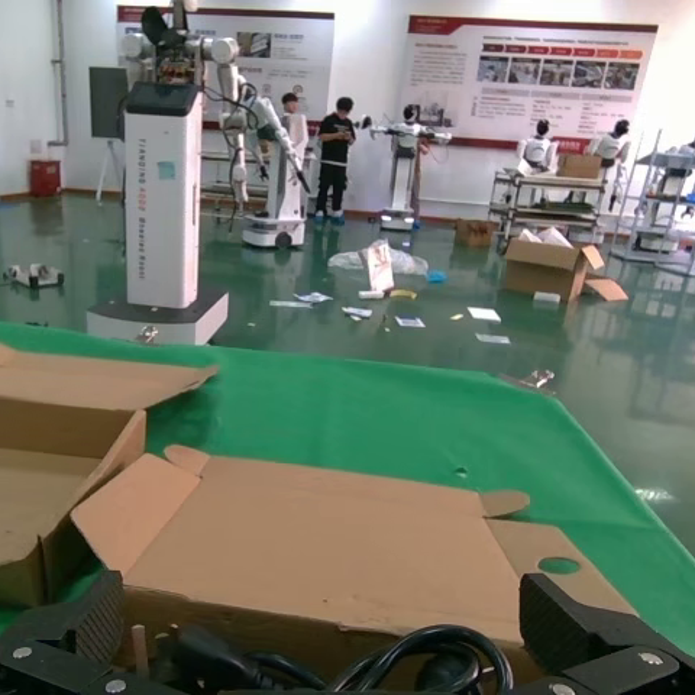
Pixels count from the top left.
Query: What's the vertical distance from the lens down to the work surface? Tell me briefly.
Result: The camera is at 27.8 centimeters.
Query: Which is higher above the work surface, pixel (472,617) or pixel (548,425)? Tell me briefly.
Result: Pixel (472,617) is higher.
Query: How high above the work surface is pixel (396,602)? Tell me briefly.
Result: It's 4.3 centimeters up.
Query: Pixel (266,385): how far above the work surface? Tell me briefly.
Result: Its height is 0.0 centimeters.
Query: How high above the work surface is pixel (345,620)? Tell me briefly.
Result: It's 4.8 centimeters up.
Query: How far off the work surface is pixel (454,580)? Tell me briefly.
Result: Its height is 3.5 centimeters.
